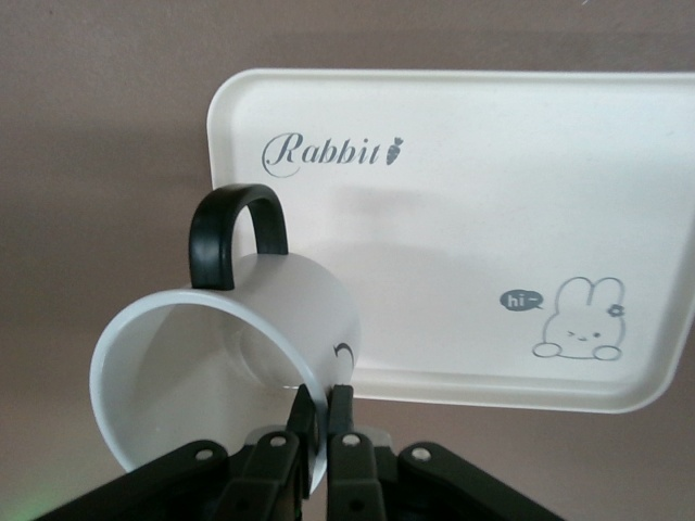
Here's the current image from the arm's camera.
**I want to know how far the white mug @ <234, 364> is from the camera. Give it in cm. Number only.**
21.7

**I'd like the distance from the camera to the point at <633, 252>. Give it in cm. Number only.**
26.4

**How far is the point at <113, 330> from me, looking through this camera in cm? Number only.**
14.7

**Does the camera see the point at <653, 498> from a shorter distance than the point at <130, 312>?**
No.

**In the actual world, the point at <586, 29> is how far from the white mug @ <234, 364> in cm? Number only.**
26.0

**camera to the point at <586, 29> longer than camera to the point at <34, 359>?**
No.

